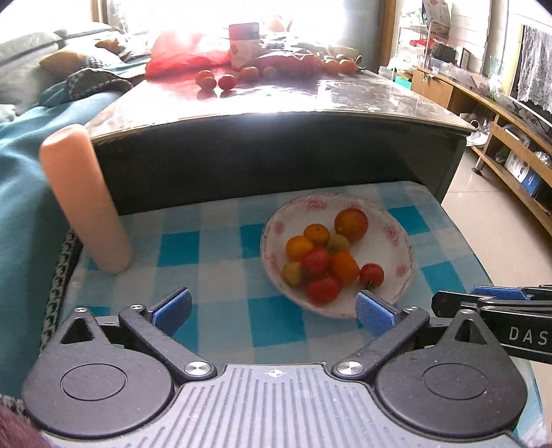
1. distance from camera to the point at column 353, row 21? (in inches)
It's about 77.4 inches away.
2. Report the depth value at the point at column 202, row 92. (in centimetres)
The depth is 36.7 centimetres.
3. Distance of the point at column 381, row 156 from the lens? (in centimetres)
It's about 36.6 centimetres away.
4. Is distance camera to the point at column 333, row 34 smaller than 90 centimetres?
No
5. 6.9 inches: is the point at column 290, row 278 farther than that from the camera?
Yes
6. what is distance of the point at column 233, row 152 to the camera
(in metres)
About 0.324 metres from the camera.
